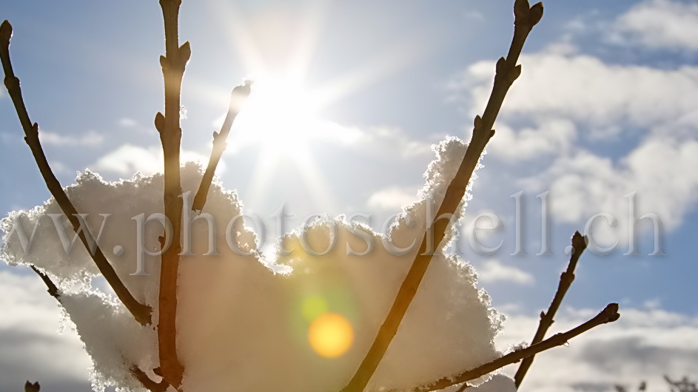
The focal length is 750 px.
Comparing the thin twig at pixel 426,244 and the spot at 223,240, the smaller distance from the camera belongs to the thin twig at pixel 426,244.
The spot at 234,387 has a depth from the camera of 21.6 centimetres.
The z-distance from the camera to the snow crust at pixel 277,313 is 22.5 centimetres.
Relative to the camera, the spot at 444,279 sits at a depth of 23.0 centimetres.
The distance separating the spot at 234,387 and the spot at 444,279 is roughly 7.2 centimetres.
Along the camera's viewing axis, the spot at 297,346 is 22.3 centimetres out.
